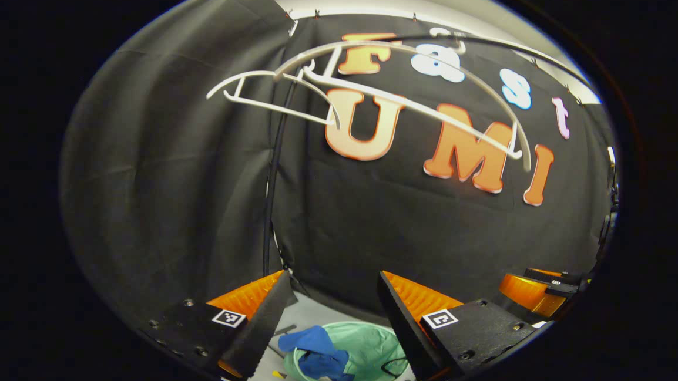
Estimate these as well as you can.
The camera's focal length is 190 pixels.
### Tell me which of the surface at <288, 211> and the surface at <224, 164> is more distant from the lens.
The surface at <288, 211>

### Could you estimate how far the surface at <410, 314> is from the camera?
7.8 cm

### Depth estimate for the surface at <408, 68>, please.
50.9 cm

### depth check: the surface at <343, 282> beyond the surface at <392, 213>? (yes/no)
Yes

### So how far away from us is the surface at <201, 192> in this picture?
53.5 cm

